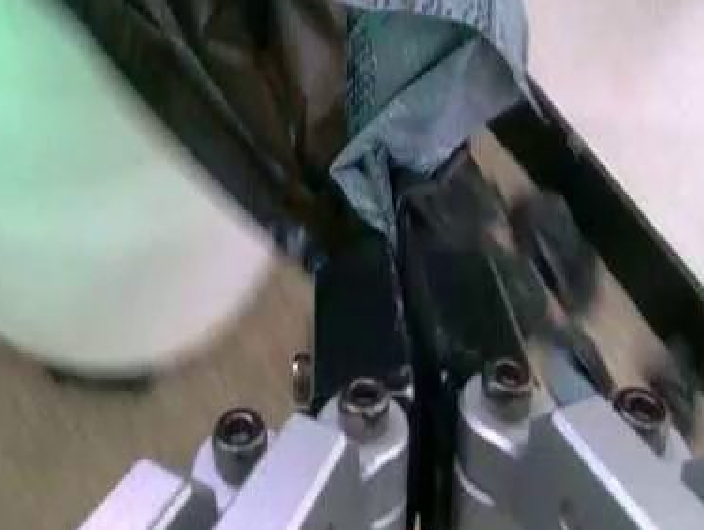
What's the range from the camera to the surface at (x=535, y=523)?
It's about 87 mm away.
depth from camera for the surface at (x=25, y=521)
It's roughly 262 mm from the lens.
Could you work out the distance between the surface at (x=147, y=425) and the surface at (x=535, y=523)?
roughly 256 mm
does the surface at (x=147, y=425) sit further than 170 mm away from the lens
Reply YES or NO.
YES
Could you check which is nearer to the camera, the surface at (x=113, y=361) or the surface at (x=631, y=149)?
The surface at (x=113, y=361), it seems.
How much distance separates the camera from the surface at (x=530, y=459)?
Roughly 86 mm from the viewpoint.
